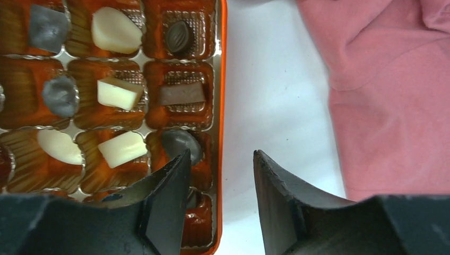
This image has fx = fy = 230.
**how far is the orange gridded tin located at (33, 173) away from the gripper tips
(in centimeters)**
approx. 13.4 centimeters

